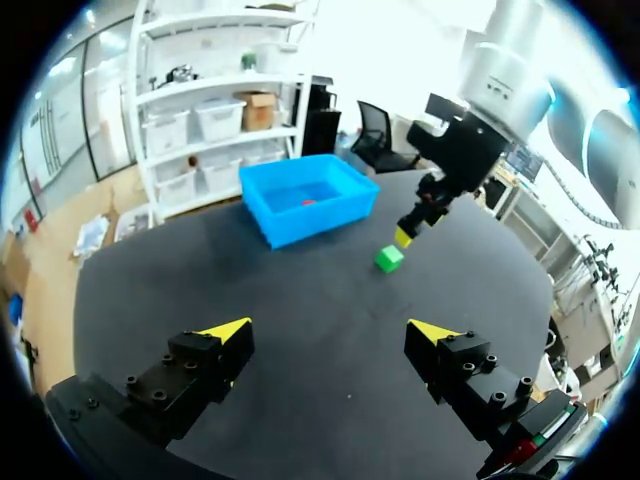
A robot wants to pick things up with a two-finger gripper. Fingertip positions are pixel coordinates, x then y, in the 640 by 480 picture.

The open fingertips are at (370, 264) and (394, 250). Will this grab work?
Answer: Yes

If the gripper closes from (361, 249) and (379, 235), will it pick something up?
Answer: No

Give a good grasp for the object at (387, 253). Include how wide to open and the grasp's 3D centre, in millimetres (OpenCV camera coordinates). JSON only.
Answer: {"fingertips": [[369, 252], [405, 270]], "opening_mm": 70, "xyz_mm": [99, 29, 349]}

